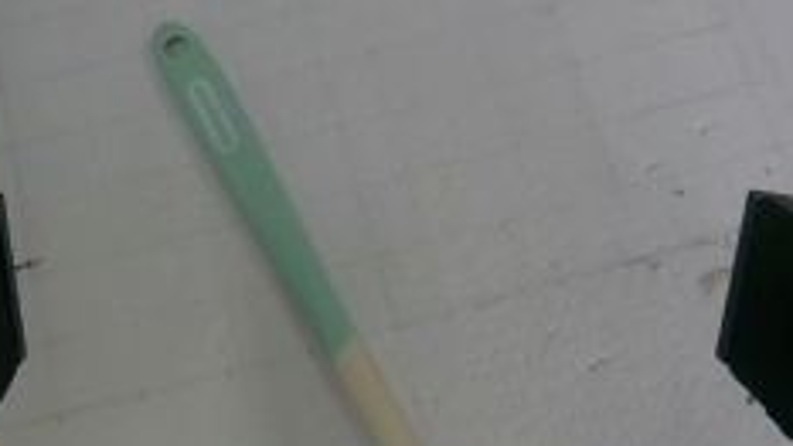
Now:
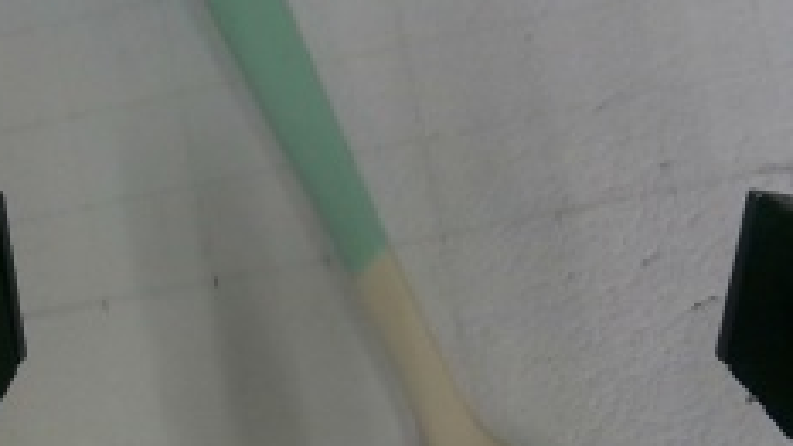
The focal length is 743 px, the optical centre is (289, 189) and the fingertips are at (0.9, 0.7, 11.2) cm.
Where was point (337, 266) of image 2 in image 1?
[318, 355]
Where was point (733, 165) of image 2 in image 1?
[603, 260]
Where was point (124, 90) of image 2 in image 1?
[155, 233]
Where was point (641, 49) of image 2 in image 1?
[527, 182]
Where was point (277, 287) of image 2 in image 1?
[275, 374]
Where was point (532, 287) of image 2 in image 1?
[467, 361]
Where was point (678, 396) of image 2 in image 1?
[587, 440]
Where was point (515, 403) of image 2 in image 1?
out of view
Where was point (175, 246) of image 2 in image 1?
[197, 347]
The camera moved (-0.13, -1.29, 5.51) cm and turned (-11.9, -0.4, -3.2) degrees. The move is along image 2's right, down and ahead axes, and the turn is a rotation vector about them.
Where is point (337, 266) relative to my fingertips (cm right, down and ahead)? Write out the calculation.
Same point in image 1: (318, 355)
Lens distortion: small
With the camera's turn undone = (318, 355) rotated by (11.9, 0.4, 3.2) degrees = (318, 200)
Shift in y = 200 − 266 = -66 px
Pixels from centre = 200 − 189 = 11 px
Depth = (focal length × move down − pixels from centre × move ahead) / shift = (743 × (-1.29) − 11 × 5.51) / (-66) = (-958.47 − 60.61) / (-66) = -1019.08 / (-66) = 15.4 cm
Right of the camera = (x − centre x) × depth / focal length = (337 − 289) × 15.4 / 743 = 1.0 cm
Down from the camera = (y − centre y) × depth / focal length = (266 − 189) × 15.4 / 743 = 1.6 cm
From the fingertips = (right, down, depth) − fingertips = (1.0, 1.6, 15.4) − (0.9, 0.7, 11.2) = (0.1, 0.9, 4.2) cm
Between the fingers? no
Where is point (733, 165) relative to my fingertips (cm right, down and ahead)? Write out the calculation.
Same point in image 1: (603, 260)
Lens distortion: small
With the camera's turn undone = (603, 260) rotated by (11.9, 0.4, 3.2) degrees = (609, 123)
Shift in x = 609 − 733 = -124 px
Pixels from centre = 609 − 289 = 320 px
Depth = (focal length × move right − pixels from centre × move ahead) / shift = (743 × (-0.13) − 320 × 5.51) / (-124) = (-96.59 − 1763.2) / (-124) = -1859.79 / (-124) = 15.0 cm
Right of the camera = (x − centre x) × depth / focal length = (733 − 289) × 15.0 / 743 = 9.0 cm
Down from the camera = (y − centre y) × depth / focal length = (165 − 189) × 15.0 / 743 = -0.5 cm
From the fingertips = (right, down, depth) − fingertips = (9.0, -0.5, 15.0) − (0.9, 0.7, 11.2) = (8.1, -1.2, 3.8) cm
Between the fingers? no
